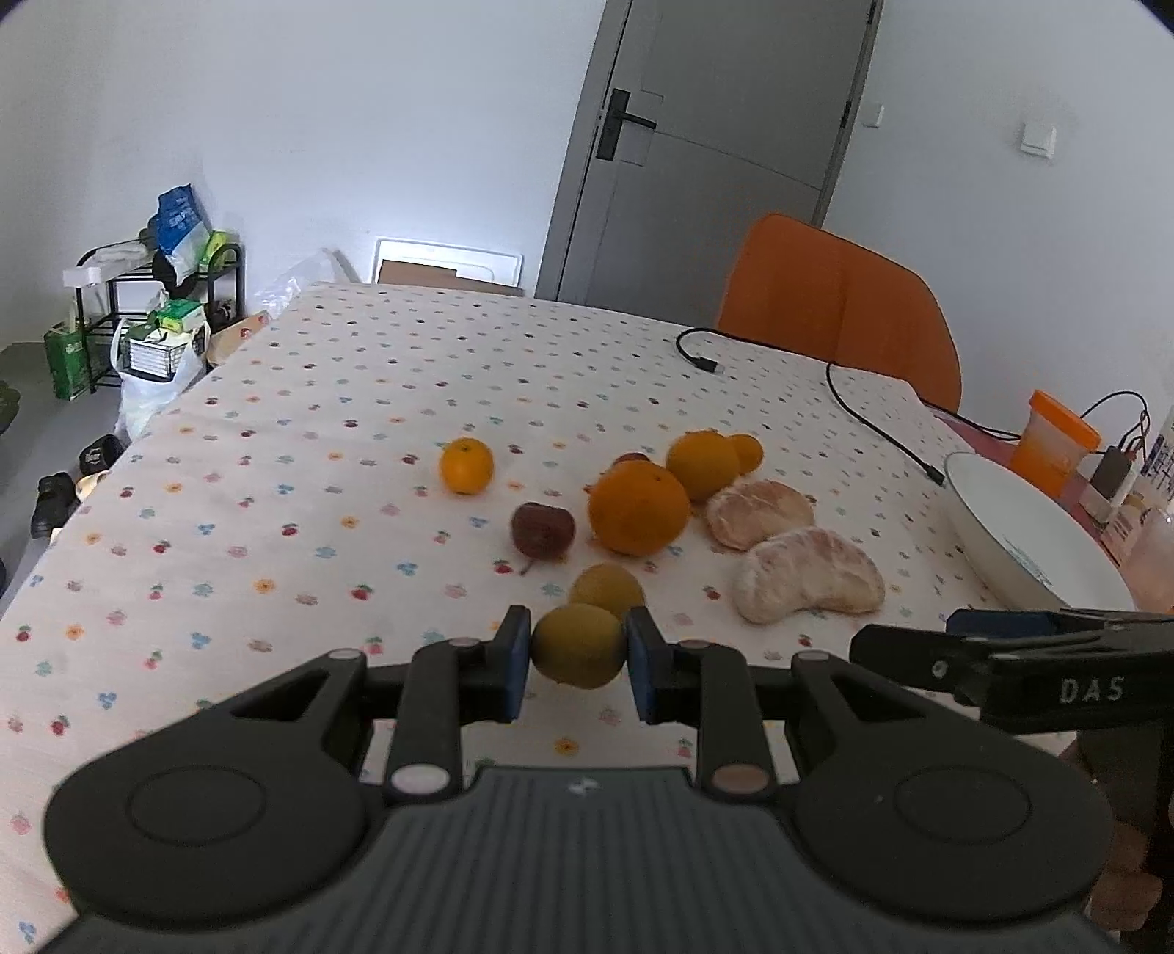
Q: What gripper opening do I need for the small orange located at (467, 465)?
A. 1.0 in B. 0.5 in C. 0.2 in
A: A
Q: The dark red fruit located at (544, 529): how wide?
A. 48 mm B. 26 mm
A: B
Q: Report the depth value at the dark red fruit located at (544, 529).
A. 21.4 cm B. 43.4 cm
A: A
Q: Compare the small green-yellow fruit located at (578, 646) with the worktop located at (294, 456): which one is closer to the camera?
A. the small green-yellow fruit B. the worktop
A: A
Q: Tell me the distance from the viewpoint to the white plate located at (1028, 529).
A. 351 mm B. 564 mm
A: A
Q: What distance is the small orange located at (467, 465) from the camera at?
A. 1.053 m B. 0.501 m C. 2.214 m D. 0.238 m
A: D
